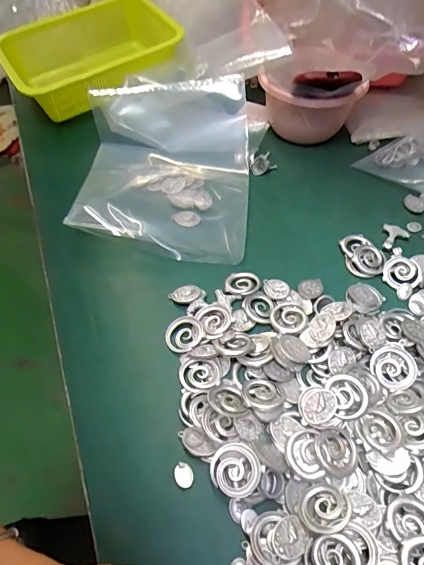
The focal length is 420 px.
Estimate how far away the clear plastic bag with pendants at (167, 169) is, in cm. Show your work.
Edges: (181, 82), (181, 261)
True span ~ 23.1 cm
Span in pixels = 261 - 82 = 179 px
Distance from the camera = focal length * true span / span in pixels = 420 * 23.1 / 179 = 54.2 cm
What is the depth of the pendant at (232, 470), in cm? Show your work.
Edges: (236, 442), (236, 499)
True span ~ 4.6 cm
Span in pixels = 499 - 442 = 57 px
Distance from the camera = focal length * true span / span in pixels = 420 * 4.6 / 57 = 33.9 cm
